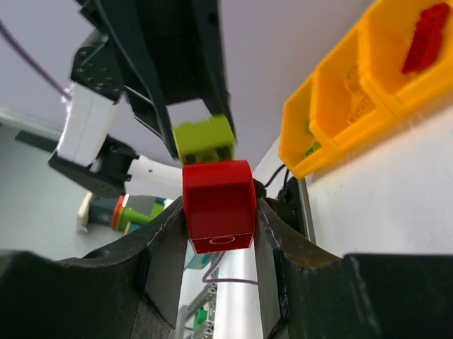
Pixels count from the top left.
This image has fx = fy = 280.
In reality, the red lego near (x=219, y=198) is 1.3 inches wide.
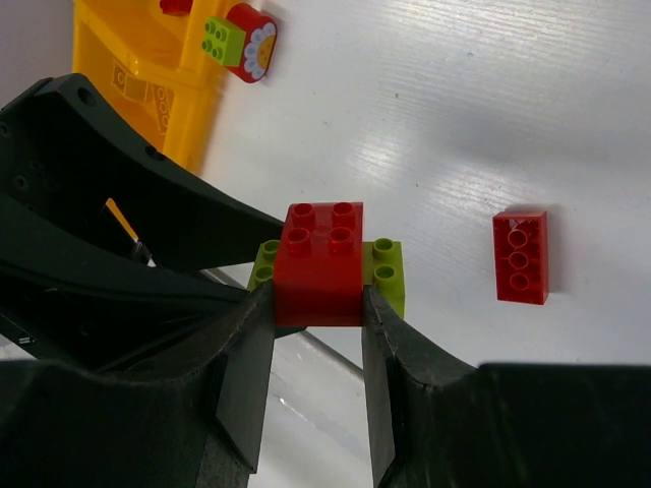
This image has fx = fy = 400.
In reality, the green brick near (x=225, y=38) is 1.4 inches wide.
